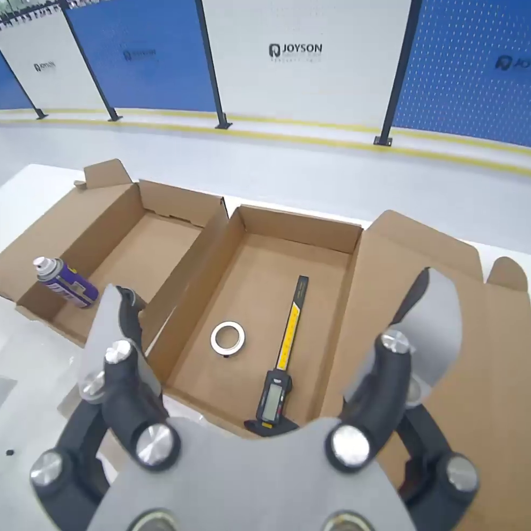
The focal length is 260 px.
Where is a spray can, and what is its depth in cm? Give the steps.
Pixel: (54, 272)
Endpoints: (56, 292), (72, 269)
Size in the image = sqrt((72 - 56)^2 + (292 - 269)^2) = 28 px
Physical size: about 4.3 cm
Distance from the camera = focal length * physical size / size in the image = 260 * 4.3 / 28 = 39.9 cm
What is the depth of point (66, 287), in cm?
39.0
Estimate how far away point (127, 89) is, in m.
2.582
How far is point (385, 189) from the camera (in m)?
1.716
